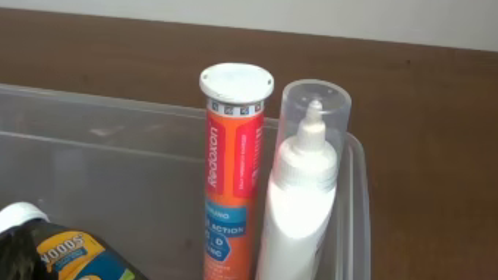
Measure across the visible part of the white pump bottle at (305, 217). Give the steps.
Actual span ≈ 2.7 cm
Edges: (266, 212), (327, 221)
Span in the image = √((327 − 266)² + (221 − 212)²) = 62 px
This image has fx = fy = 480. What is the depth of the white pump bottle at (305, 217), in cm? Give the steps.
Depth = focal length × actual span / span in the image = 480 × 2.7 / 62 = 20.9 cm
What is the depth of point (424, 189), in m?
0.371
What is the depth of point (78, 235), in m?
0.269
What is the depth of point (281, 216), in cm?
20.8
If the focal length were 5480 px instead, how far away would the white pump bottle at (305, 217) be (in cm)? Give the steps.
Depth = focal length × actual span / span in the image = 5480 × 2.7 / 62 = 238.6 cm
